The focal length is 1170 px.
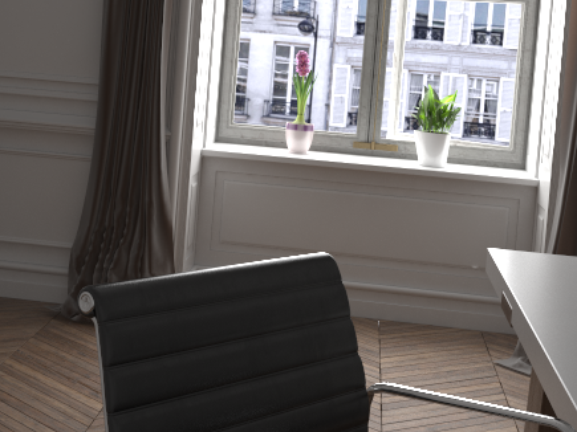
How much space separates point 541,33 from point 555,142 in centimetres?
67

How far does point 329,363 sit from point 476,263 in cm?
371

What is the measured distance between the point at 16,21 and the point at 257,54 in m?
3.57

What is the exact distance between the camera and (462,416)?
412 cm

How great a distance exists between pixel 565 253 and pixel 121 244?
1.79m

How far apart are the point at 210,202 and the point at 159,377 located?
394 cm

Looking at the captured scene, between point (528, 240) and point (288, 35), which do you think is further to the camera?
point (288, 35)

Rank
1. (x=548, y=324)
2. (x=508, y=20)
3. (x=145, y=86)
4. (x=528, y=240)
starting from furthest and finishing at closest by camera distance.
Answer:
(x=508, y=20), (x=528, y=240), (x=145, y=86), (x=548, y=324)

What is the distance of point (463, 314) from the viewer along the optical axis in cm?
534

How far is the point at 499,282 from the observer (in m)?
2.69

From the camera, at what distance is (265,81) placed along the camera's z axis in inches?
331

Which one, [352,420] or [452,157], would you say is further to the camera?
[452,157]

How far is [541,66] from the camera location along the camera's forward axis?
5.27 meters

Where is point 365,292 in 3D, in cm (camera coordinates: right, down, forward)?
(34, 33, 536)

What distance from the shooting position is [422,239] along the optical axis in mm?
5322

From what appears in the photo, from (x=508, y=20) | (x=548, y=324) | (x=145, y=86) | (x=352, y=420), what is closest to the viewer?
(x=352, y=420)

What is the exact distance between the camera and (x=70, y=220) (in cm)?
506

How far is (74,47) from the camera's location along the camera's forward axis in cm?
495

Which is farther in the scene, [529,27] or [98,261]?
[529,27]

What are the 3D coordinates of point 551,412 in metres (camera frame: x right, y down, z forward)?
(0.53, 0.40, 2.52)

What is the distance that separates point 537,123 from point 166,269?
175 centimetres

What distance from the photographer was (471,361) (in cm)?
483

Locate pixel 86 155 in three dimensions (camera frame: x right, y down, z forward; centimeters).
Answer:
(-87, -26, 501)
